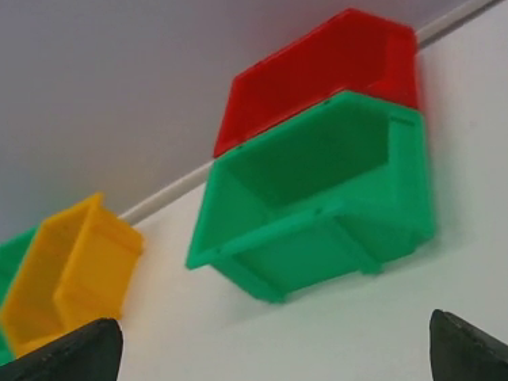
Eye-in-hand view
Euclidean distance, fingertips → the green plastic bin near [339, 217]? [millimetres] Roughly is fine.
209mm

